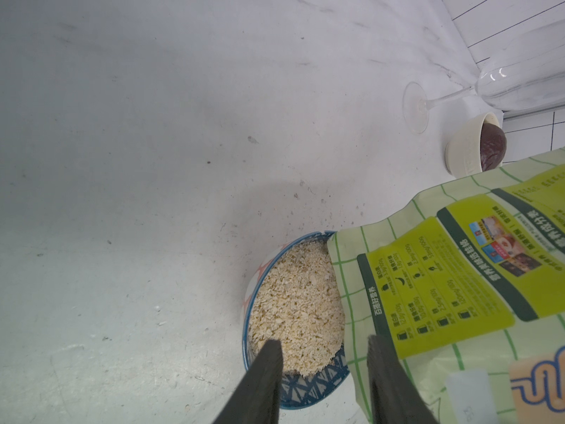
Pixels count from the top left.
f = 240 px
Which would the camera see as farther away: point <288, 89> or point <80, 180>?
Point <288, 89> lies farther out.

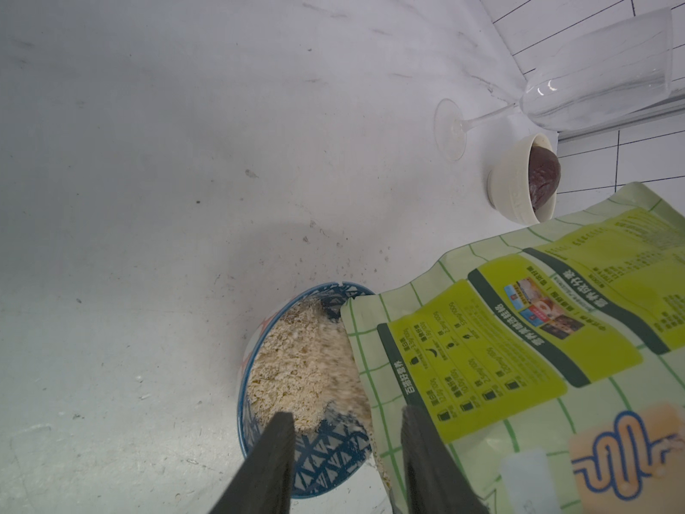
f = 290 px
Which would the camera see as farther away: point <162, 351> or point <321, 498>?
Point <321, 498> lies farther out.

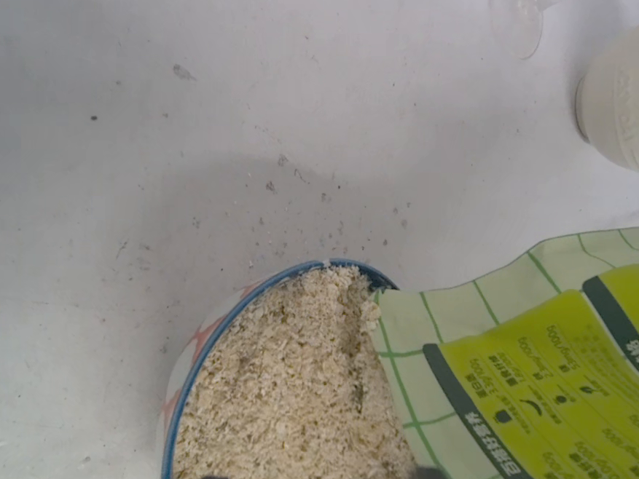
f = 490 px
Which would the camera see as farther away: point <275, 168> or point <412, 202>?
Point <412, 202> lies farther out.

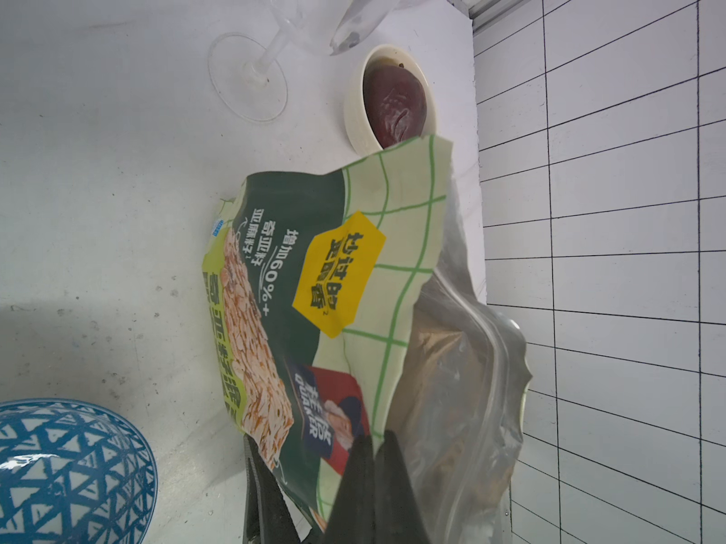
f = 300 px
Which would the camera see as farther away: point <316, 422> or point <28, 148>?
Point <28, 148> lies farther out.

